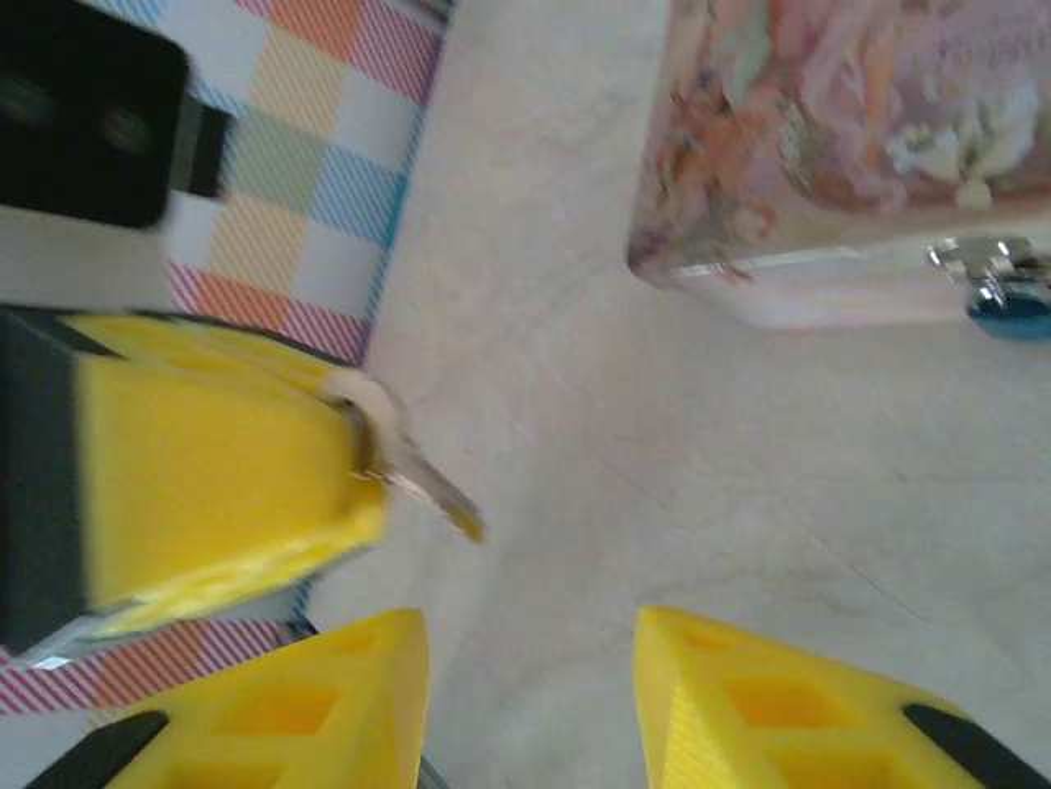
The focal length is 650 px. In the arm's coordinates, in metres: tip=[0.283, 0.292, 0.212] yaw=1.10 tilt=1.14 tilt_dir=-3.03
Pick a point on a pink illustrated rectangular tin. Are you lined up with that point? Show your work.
Pink illustrated rectangular tin: pixel (833, 135)
Where the gripper would land if it went straight down: (999, 651)
Gap right in the picture: about 0.020 m, after correcting for the viewing angle (in raw pixels, the point is left of the landing spot)
Gap up in the picture: about 0.150 m
Picture right, in the arm's axes = (cos(yaw), sin(yaw)) = (cos(1.10), sin(1.10)) = (0.454, 0.891)
Picture up, in the arm's axes = (-sin(yaw), cos(yaw)) = (-0.891, 0.454)
Move = gap right * picture right + gap up * picture up = 0.020 * (0.454, 0.891) + 0.150 * (-0.891, 0.454) = (-0.125, 0.086) m
Goal = tip + move = (0.283, 0.292) + (-0.125, 0.086) = (0.158, 0.378) m
Length of the move = sqrt((-0.125)^2 + 0.086^2) = 0.152 m
Lined up (within 0.02 m)? 0.152 >= 0.02, so no
